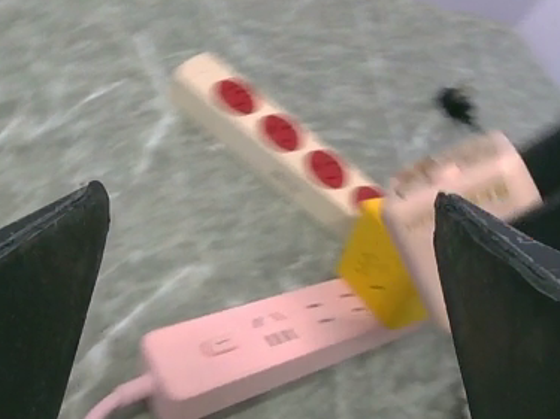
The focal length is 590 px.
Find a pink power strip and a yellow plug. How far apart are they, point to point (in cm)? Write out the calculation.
Pink power strip: at (212, 361), depth ≈ 30.3 cm
Yellow plug: at (372, 267), depth ≈ 36.7 cm
Offset in the image plane ≈ 9.8 cm
Depth offset = 36.7 - 30.3 = 6.4 cm
Straight-line distance = sqrt(offset in the image plane^2 + depth offset^2) = sqrt(9.8^2 + 6.4^2) = 11.7 cm
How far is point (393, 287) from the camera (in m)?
0.355
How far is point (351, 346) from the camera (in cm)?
35.8
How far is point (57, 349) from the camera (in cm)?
11.9
